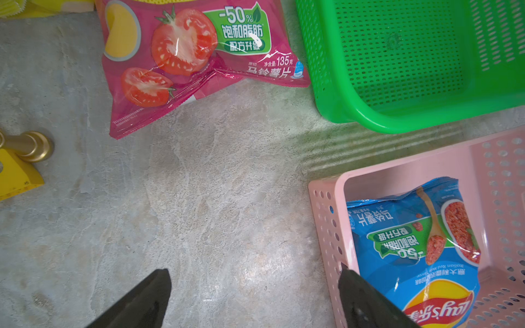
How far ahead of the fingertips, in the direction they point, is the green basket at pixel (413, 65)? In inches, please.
about 11.0 inches

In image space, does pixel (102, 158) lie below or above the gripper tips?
above

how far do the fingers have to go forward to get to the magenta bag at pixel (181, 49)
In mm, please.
about 110 millimeters

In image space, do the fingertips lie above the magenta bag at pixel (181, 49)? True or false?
false

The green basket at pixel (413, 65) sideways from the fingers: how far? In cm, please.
right by 25.9 centimeters

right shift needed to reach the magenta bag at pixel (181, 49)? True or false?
false

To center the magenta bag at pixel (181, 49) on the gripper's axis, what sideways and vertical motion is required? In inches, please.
left by 2.4 inches, then up by 4.1 inches

